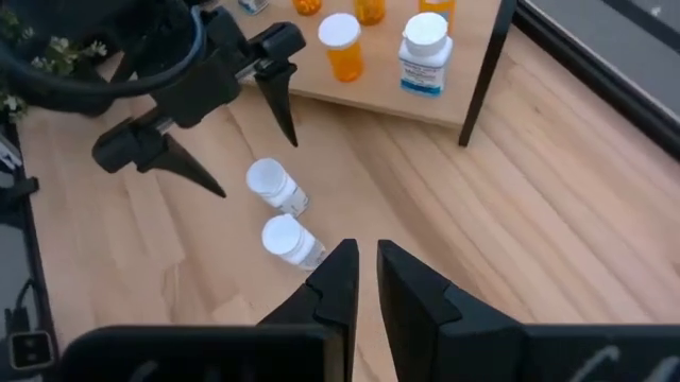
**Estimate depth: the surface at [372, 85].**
Approximately 41.6 cm.

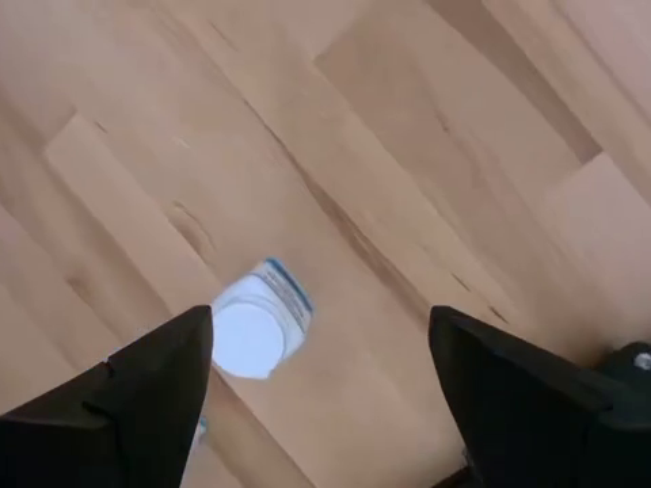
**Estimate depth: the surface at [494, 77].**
Approximately 26.7 cm.

